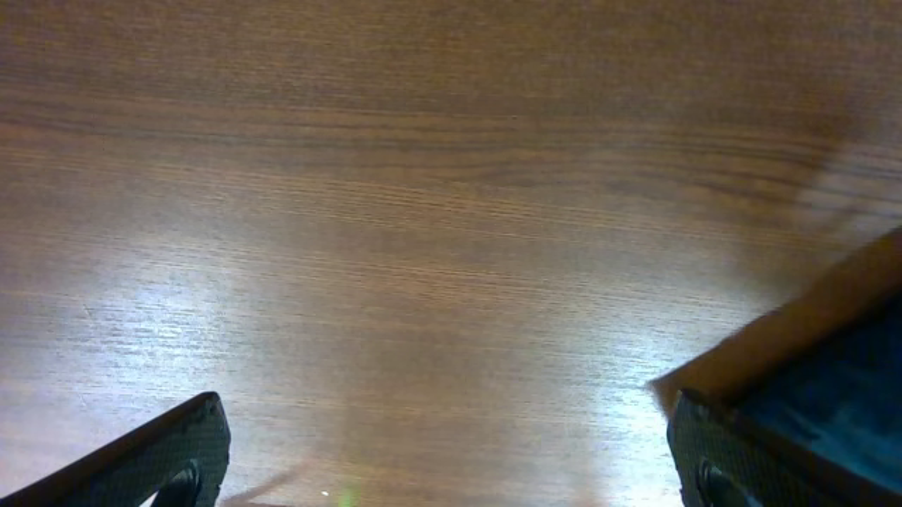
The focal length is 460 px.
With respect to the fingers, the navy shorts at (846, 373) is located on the right.
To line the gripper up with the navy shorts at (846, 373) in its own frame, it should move 0.25 m to the right and 0.12 m down.
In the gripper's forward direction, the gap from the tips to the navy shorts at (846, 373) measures 0.15 m.
